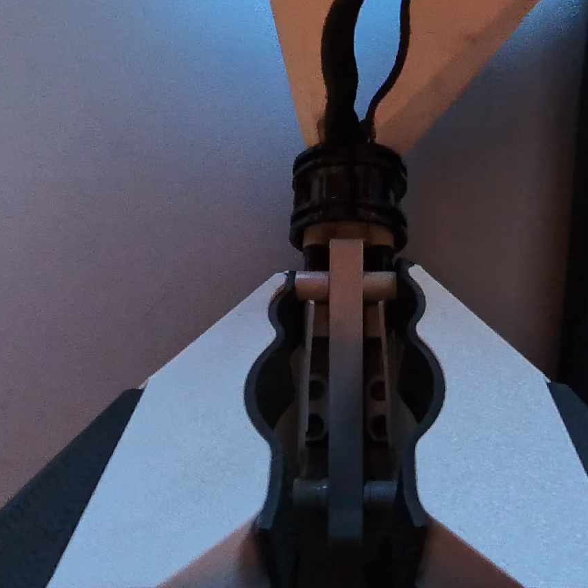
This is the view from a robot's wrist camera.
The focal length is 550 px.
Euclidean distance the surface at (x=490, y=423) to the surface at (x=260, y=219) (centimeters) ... 10.2
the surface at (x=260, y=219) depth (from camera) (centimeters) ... 16.7
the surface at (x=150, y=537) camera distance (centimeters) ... 7.1
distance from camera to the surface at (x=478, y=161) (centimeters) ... 16.0
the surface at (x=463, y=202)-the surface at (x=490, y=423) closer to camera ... surface at (x=490, y=423)
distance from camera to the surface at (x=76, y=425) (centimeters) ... 15.6
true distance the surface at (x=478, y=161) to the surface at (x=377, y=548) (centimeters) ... 11.1
